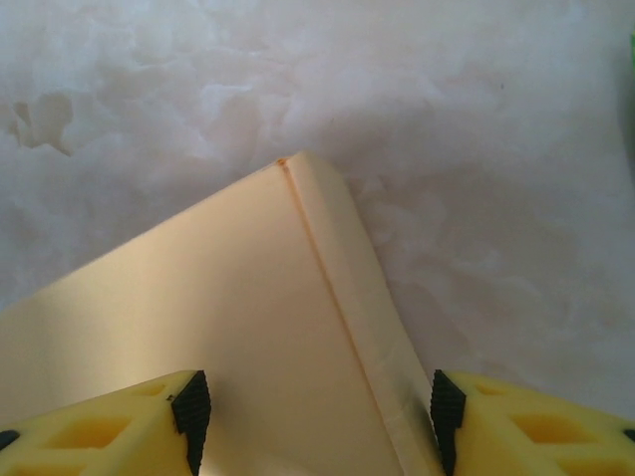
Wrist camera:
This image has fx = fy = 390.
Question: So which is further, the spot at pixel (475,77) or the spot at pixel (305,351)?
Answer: The spot at pixel (475,77), it's more distant.

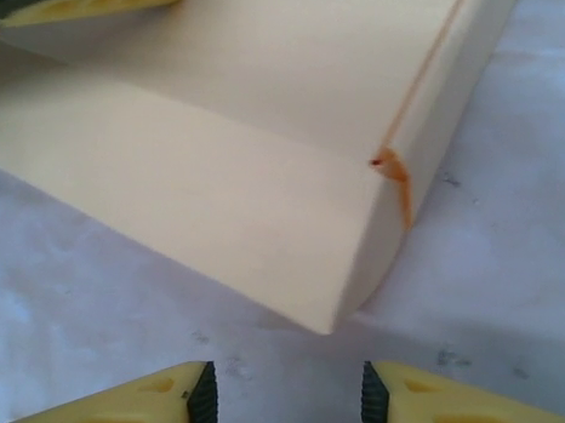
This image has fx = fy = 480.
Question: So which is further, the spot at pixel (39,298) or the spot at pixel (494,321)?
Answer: The spot at pixel (39,298), it's more distant.

